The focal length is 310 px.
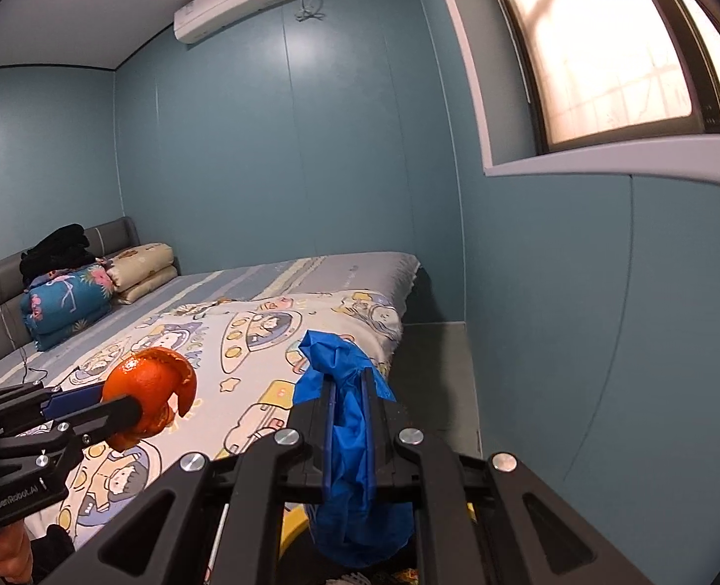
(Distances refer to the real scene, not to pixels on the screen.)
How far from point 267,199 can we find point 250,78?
0.854m

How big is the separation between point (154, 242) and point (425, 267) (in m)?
2.179

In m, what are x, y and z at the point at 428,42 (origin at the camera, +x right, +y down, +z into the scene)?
(0.400, -1.395, 1.246)

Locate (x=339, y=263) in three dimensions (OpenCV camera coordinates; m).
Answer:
(-0.107, -0.152, 1.600)

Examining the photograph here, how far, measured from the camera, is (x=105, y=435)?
0.098 metres

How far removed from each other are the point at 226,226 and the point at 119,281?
0.839 meters

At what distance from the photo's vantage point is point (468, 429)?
3.231 feet

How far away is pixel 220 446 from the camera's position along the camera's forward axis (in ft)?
1.300

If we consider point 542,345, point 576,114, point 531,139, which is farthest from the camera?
point 531,139

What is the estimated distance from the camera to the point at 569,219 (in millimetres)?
283

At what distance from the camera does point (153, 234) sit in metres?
2.115

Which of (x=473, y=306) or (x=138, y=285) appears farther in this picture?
(x=138, y=285)

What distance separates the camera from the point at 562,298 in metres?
0.324

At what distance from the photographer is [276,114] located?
1587mm

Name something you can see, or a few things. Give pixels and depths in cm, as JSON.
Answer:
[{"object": "crumpled blue glove", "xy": [349, 453], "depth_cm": 8.1}, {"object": "blue wall", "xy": [597, 349], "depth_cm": 22.8}]

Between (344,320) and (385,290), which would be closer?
(344,320)

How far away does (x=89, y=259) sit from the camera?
52.95 inches

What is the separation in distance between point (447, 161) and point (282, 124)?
3.270 feet
